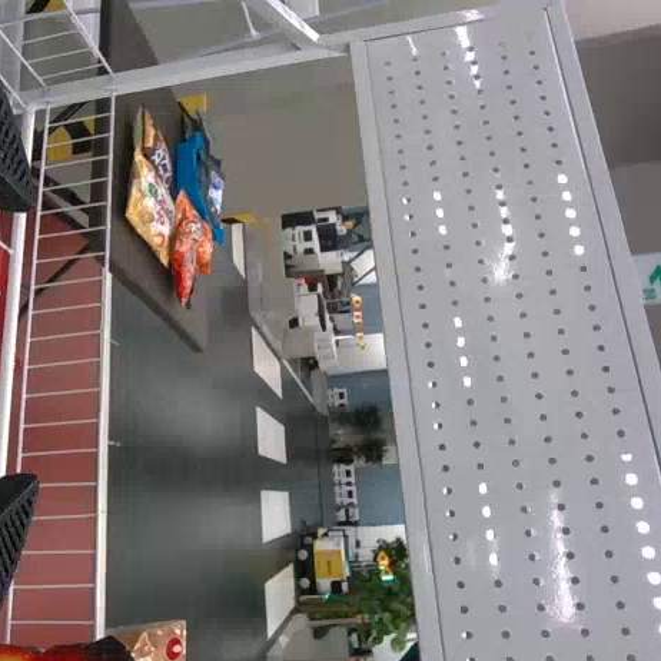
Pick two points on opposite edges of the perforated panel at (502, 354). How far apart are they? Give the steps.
Actual size ≈ 18.8 cm
Opposite edges: (391, 367), (651, 337)
Size in pixels = √((651 - 391)² + (367 - 337)²) = 262 px
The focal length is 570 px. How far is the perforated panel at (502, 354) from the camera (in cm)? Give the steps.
Depth = focal length × actual size / size in pixels = 570 × 18.8 / 262 = 40.9 cm
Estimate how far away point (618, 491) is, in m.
0.39
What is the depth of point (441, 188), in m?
0.47
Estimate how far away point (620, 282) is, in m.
0.42
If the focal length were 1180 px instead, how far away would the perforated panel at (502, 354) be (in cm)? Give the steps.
Depth = focal length × actual size / size in pixels = 1180 × 18.8 / 262 = 84.7 cm
